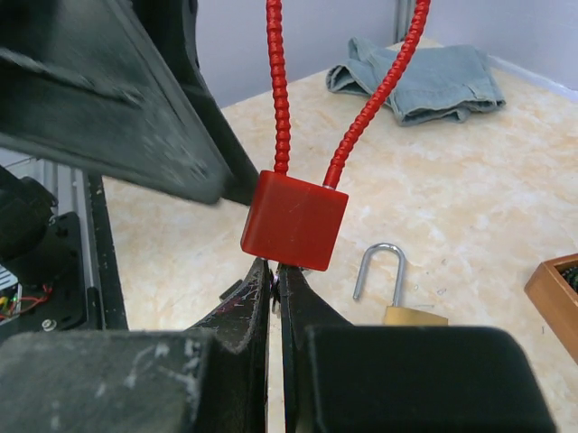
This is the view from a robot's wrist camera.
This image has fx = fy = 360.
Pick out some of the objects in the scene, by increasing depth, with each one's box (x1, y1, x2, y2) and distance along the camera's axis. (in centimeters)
1. brown wooden box: [525, 253, 578, 364]; 31.0 cm
2. brass padlock: [353, 243, 449, 327]; 33.7 cm
3. folded denim cloth: [326, 38, 505, 126]; 55.3 cm

